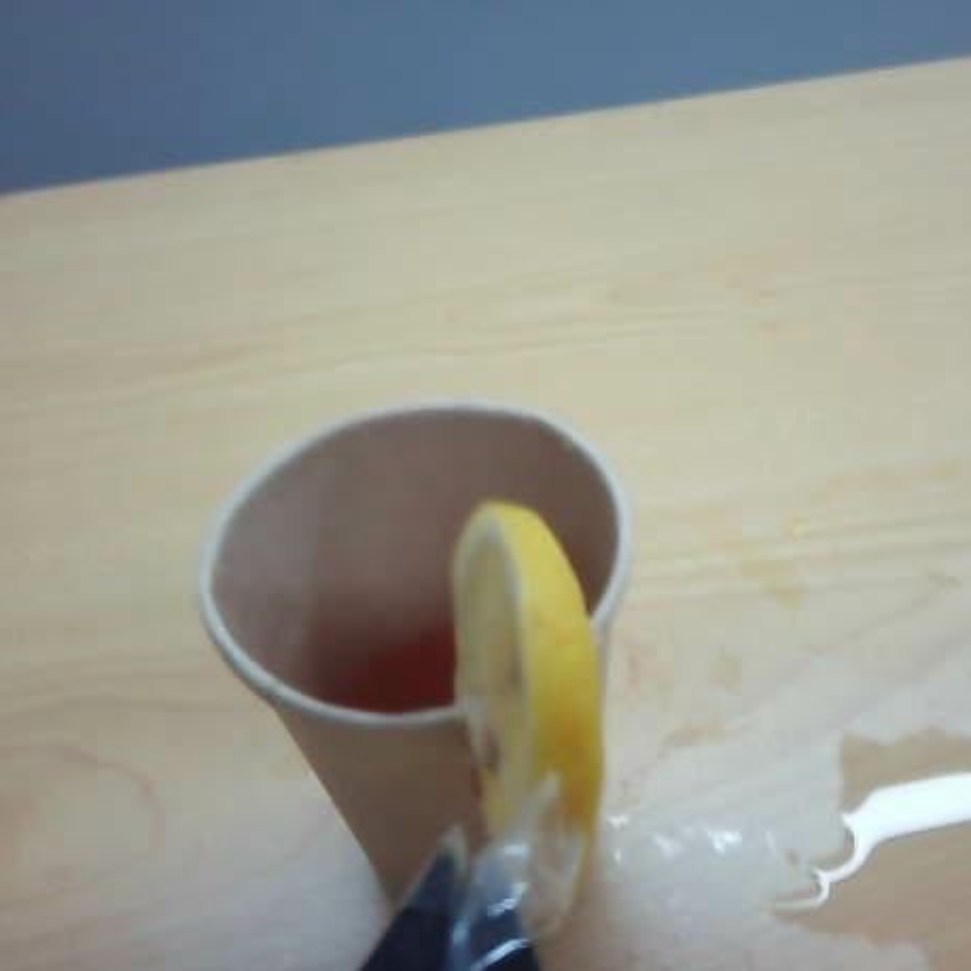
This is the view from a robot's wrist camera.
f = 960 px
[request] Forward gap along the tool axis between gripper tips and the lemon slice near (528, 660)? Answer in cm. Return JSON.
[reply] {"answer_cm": 2.4}
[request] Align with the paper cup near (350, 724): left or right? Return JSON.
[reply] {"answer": "left"}
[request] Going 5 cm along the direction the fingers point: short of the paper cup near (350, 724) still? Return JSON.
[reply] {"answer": false}
